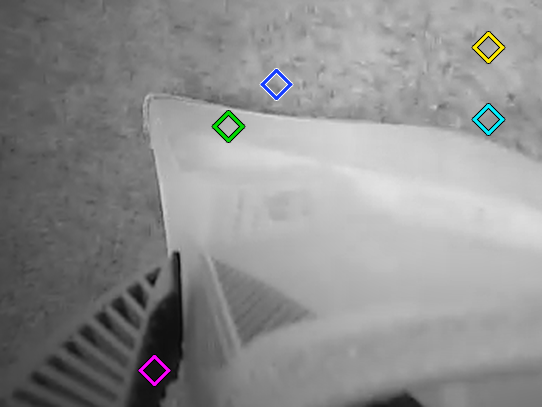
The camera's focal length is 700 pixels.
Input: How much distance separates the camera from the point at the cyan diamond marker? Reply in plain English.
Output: About 29.6 cm from the camera.
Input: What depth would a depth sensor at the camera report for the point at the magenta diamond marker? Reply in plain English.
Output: About 10.9 cm.
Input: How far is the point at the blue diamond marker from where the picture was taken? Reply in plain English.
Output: 29.1 cm.
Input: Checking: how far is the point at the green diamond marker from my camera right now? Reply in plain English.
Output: 27.5 cm.
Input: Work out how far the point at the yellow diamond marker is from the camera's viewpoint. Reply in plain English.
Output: Approximately 30.3 cm.
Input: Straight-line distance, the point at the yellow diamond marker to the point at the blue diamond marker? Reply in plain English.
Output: About 9.3 cm.
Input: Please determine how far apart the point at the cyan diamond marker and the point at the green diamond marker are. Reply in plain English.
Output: I'd say 10.9 cm.
